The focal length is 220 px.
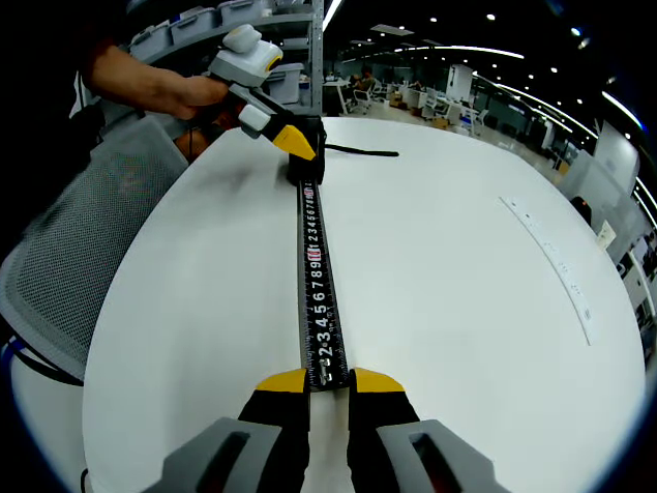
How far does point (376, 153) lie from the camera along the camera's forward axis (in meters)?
0.360

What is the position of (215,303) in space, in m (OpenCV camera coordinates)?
(-0.091, 0.045, 0.155)

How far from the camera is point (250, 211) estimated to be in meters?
0.238

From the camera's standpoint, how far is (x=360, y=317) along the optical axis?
0.151 m

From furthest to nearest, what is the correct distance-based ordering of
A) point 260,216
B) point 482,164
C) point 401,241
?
point 482,164
point 260,216
point 401,241

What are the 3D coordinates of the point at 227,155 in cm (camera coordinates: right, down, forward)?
(-20.2, -18.5, 38.0)

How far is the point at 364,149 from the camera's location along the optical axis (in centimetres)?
38.0

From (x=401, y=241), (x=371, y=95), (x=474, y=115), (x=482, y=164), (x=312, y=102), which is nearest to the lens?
(x=401, y=241)

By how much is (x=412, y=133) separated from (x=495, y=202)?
337 mm

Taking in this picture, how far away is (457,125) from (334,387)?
16.315 ft

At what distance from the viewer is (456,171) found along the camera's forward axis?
35.1cm

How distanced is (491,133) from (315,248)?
563.6cm

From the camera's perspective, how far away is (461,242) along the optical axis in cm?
21.1

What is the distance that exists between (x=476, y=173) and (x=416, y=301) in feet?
1.210

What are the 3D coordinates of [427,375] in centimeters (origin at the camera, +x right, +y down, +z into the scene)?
(6.8, 8.6, 11.9)

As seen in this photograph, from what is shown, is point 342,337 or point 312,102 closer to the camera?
point 342,337

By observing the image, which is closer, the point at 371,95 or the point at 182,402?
the point at 182,402

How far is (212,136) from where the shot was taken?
0.919 m

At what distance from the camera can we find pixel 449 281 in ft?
0.572

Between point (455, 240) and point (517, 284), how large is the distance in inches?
3.61

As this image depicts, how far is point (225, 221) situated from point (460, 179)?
0.376 m

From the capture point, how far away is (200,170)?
34.0 centimetres

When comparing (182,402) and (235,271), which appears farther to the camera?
(235,271)
